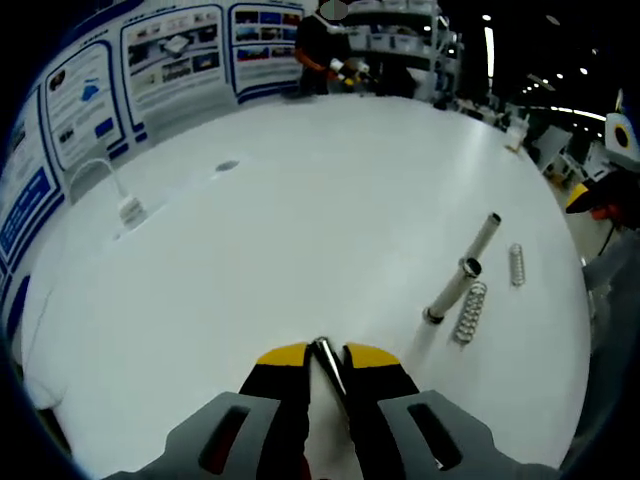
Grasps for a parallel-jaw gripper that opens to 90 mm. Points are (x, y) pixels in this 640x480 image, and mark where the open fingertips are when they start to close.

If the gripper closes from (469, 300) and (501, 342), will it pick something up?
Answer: No

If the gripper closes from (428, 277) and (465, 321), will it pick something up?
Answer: Yes

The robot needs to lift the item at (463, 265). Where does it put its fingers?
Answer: [[450, 276], [451, 320]]

